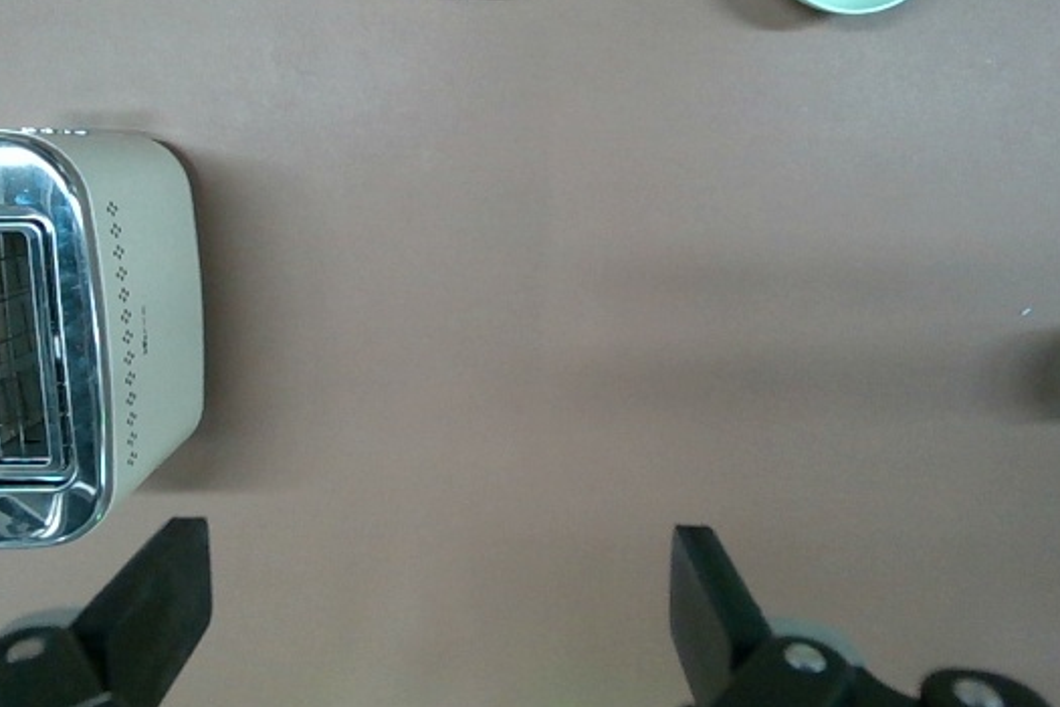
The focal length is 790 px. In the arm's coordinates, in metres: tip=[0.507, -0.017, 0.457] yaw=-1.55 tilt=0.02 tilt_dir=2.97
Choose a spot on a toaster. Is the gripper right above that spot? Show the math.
Toaster: at (55, 231)
Spot straight below the gripper: (481, 284)
Offset right in the picture ≈ -0.236 m
Offset up in the picture ≈ 0.058 m
Picture right, in the arm's axes = (cos(yaw), sin(yaw)) = (cos(-1.55), sin(-1.55)) = (0.021, -1.000)
Picture up, in the arm's axes = (-sin(yaw), cos(yaw)) = (1.000, 0.021)
Move = offset right × picture right + offset up × picture up = -0.236 × (0.021, -1.000) + 0.058 × (1.000, 0.021) = (0.053, 0.237) m
Goal = tip + move = (0.507, -0.017) + (0.053, 0.237) = (0.560, 0.220) m
Distance to move = √(0.053² + 0.237²) = 0.243 m
Lined up (within 0.02 m)? 0.243 ≥ 0.02, so no
